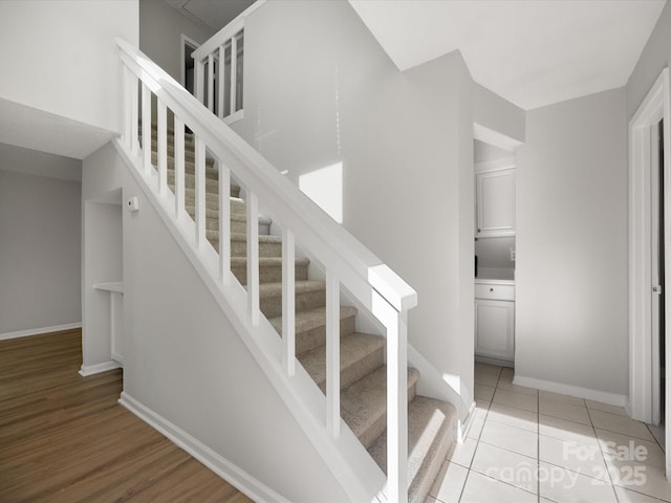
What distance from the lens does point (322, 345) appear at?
1875 millimetres

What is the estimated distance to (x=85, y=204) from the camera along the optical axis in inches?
105

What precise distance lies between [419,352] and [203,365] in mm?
1283

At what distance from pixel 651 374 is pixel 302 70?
3.40 metres

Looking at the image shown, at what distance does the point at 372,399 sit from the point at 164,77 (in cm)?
218

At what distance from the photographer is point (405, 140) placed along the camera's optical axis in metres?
2.09

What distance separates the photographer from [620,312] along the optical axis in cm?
230

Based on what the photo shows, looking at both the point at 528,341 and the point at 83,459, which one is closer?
the point at 83,459

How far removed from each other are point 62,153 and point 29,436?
2078mm

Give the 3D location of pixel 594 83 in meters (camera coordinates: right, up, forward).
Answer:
(1.85, 1.20, 2.26)

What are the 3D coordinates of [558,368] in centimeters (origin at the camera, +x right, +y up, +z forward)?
(178, -93, 253)

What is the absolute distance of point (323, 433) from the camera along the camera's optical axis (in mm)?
1124

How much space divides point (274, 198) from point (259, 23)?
2786 millimetres

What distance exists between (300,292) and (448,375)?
3.42ft

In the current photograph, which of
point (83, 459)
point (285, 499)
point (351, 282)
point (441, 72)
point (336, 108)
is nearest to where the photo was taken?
point (351, 282)

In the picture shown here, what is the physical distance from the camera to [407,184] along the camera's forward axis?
2.08 m

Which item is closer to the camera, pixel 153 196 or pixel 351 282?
pixel 351 282

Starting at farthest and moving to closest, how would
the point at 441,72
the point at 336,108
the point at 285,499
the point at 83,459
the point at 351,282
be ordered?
the point at 336,108, the point at 441,72, the point at 83,459, the point at 285,499, the point at 351,282

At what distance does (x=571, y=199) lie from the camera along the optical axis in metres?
2.47

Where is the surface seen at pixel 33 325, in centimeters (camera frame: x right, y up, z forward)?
(-412, -101, 431)

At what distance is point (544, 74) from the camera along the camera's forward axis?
2.16m

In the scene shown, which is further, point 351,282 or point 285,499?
point 285,499

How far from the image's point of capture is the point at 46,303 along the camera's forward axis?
176 inches
